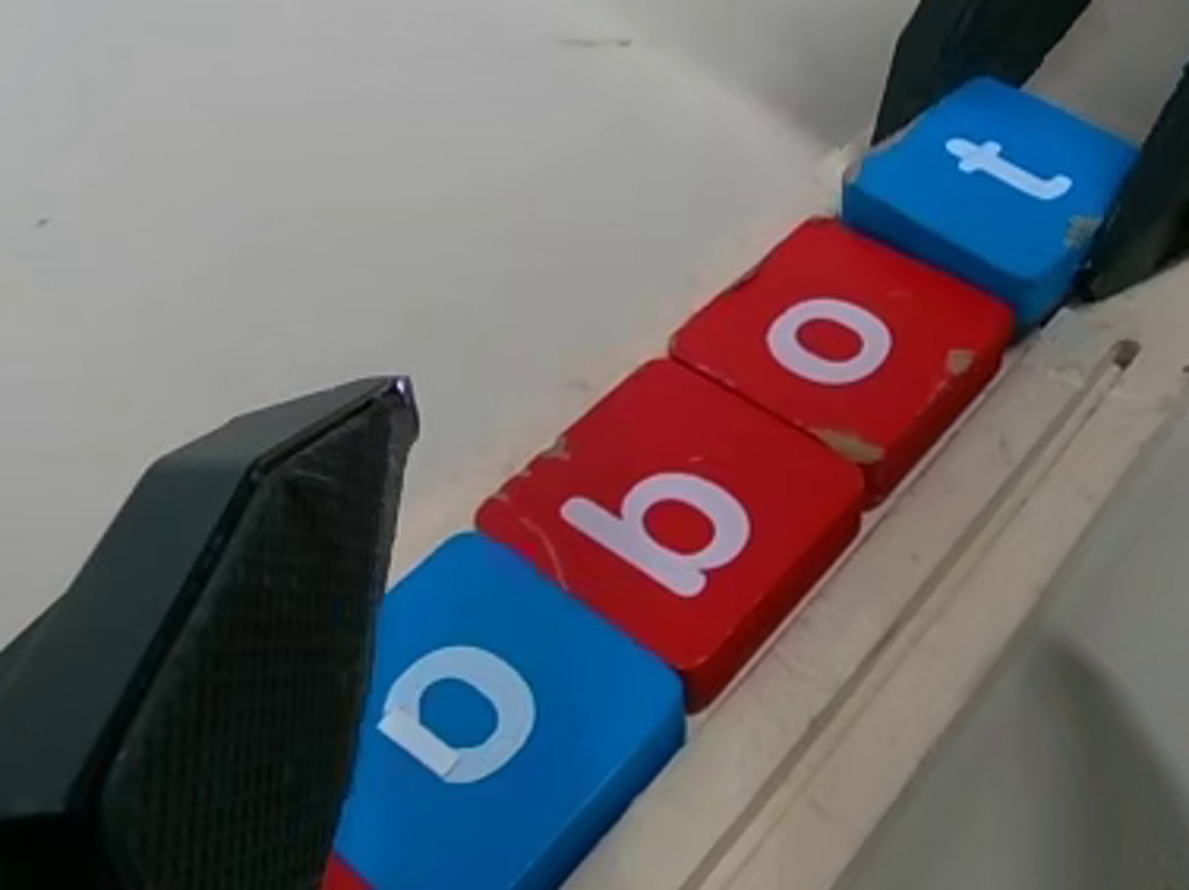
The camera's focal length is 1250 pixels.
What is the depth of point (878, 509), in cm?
13.5
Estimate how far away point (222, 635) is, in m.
0.068
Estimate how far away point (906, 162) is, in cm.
16.2
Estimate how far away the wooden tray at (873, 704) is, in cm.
11.9
